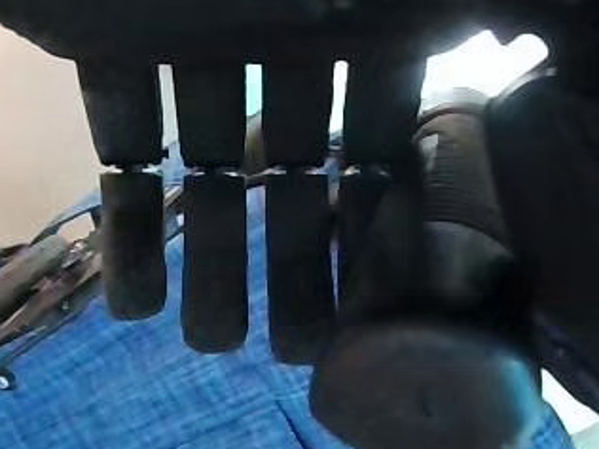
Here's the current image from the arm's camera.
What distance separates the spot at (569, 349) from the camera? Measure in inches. 2.7in
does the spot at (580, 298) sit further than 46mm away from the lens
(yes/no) Yes
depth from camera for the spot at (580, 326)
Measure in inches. 2.6in
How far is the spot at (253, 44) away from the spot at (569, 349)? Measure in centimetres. 5.1cm
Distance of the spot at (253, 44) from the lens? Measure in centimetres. 6.9cm
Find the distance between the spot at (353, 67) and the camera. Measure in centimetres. 9.1cm
